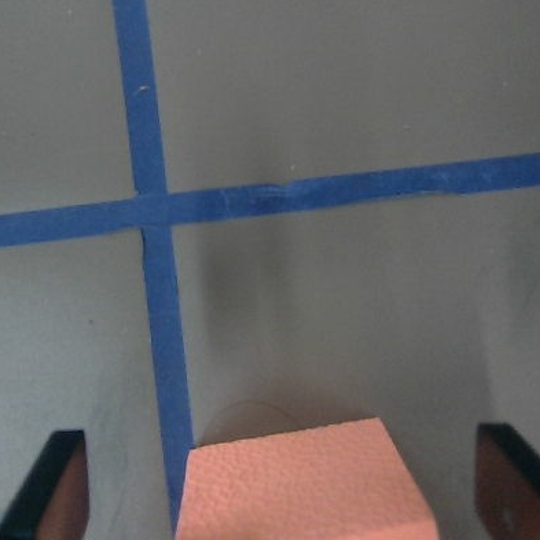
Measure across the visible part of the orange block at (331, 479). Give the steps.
Physical size ≈ 6.0 cm
Endpoints: (186, 479), (412, 479)
Apparent size = 412 - 186 = 226 px
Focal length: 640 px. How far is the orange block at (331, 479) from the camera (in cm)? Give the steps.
Distance from the camera = focal length · physical size / apparent size = 640 · 6.0 / 226 = 17.0 cm
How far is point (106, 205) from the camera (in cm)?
19.6
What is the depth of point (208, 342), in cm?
19.7
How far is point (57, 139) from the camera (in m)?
0.20
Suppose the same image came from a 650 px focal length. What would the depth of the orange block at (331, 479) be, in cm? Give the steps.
Distance from the camera = focal length · physical size / apparent size = 650 · 6.0 / 226 = 17.3 cm
